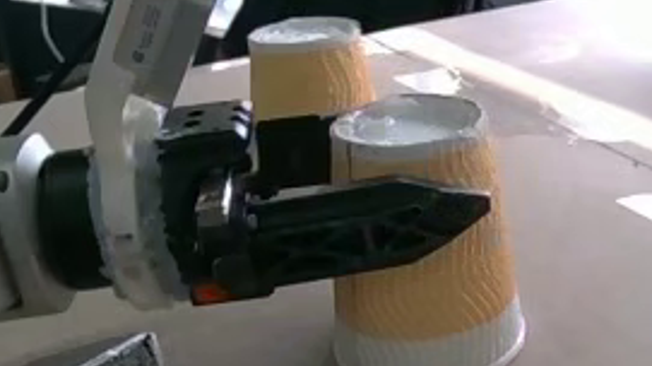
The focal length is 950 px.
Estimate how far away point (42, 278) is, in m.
0.31
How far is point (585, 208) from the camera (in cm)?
44.5
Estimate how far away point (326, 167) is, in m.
0.36
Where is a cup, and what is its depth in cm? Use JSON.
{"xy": [309, 61], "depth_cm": 43.9}
